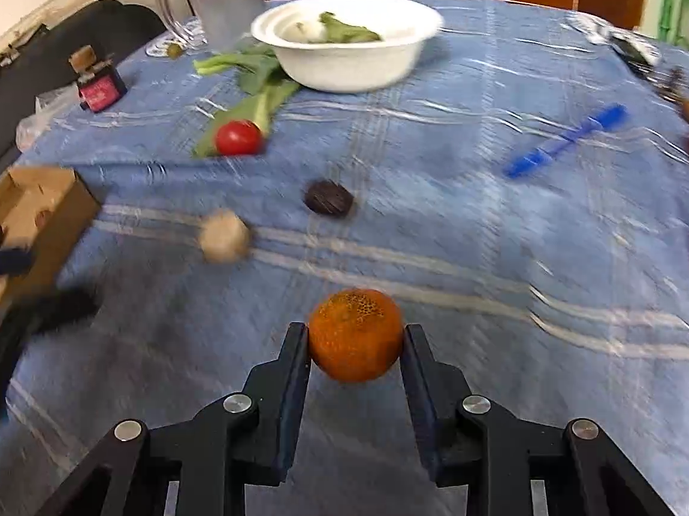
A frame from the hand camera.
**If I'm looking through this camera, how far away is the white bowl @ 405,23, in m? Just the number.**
0.275

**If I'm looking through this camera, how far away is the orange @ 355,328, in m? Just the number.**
0.108

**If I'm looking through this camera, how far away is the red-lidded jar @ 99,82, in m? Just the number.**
0.354

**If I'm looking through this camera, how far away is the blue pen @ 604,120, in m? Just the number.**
0.211

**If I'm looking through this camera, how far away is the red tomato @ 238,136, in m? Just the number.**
0.228

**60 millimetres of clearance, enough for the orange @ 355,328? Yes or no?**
Yes

